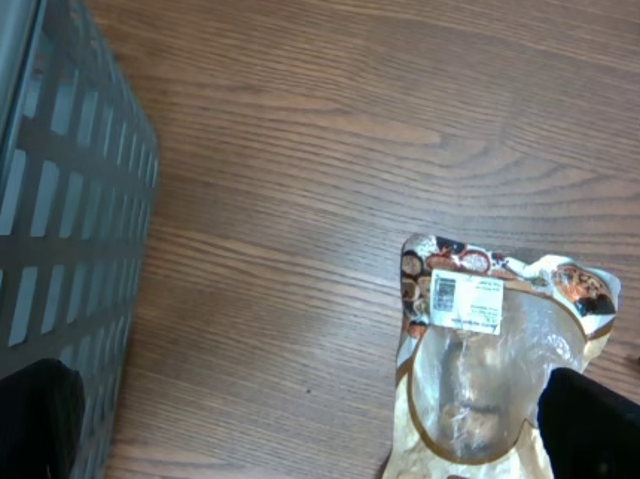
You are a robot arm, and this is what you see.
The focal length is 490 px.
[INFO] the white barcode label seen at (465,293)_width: 1.9 inches
